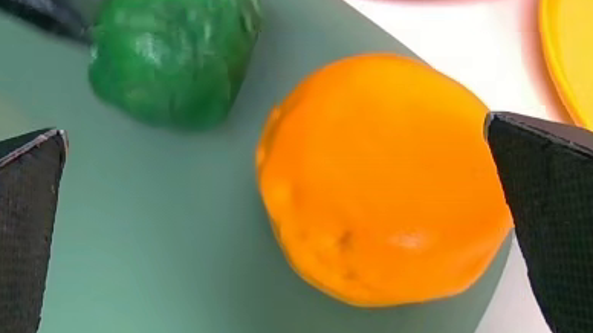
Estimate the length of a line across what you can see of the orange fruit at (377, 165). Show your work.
Real span: about 7.0 cm
Endpoints: (353, 56), (407, 302)
Apparent span = sqrt((407 - 353)^2 + (302 - 56)^2) = 252 px
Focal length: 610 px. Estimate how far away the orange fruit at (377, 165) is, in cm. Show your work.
Distance = focal length * real span / apparent span = 610 * 7.0 / 252 = 16.9 cm
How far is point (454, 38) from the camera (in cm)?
25.6
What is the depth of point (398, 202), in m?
0.15
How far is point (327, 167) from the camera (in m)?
0.16
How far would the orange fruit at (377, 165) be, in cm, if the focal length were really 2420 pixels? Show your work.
Distance = focal length * real span / apparent span = 2420 * 7.0 / 252 = 67.2 cm
